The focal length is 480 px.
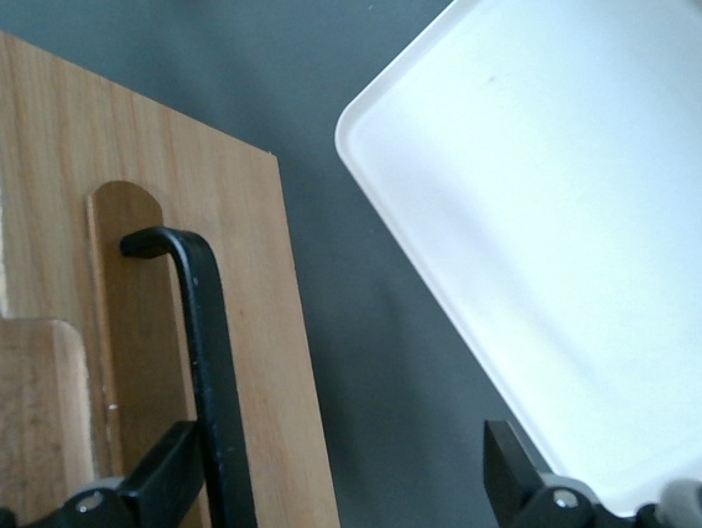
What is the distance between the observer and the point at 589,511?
0.091 meters

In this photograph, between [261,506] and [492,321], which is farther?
[492,321]

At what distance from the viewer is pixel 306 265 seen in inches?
17.87

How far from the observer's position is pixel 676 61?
319mm

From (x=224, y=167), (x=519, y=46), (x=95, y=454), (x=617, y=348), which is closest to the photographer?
(x=95, y=454)

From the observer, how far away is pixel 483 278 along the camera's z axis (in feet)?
1.228

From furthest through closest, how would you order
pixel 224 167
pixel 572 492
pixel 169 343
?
1. pixel 224 167
2. pixel 169 343
3. pixel 572 492

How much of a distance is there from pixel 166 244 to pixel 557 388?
29.9 centimetres

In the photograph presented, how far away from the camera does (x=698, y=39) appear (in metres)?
0.314

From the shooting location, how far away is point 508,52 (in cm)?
37.3

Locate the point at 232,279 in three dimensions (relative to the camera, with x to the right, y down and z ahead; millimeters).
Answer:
(-53, 7, 217)

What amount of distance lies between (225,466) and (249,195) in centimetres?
14.3

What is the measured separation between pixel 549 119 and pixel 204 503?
339 millimetres

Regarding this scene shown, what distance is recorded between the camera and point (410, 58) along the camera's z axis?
16.17 inches

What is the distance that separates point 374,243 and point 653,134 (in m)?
0.226

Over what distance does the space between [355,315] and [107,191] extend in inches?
10.99

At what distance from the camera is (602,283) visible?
1.097ft

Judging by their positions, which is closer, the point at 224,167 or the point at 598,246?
the point at 224,167

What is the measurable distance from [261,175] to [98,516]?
0.626ft

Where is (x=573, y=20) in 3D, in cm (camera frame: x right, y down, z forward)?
(16.8, -18.4, 35.1)

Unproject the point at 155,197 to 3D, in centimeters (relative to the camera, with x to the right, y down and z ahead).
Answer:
(-7.9, -2.7, 19.5)

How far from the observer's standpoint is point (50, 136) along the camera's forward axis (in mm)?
167

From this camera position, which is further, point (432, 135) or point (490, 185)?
point (432, 135)
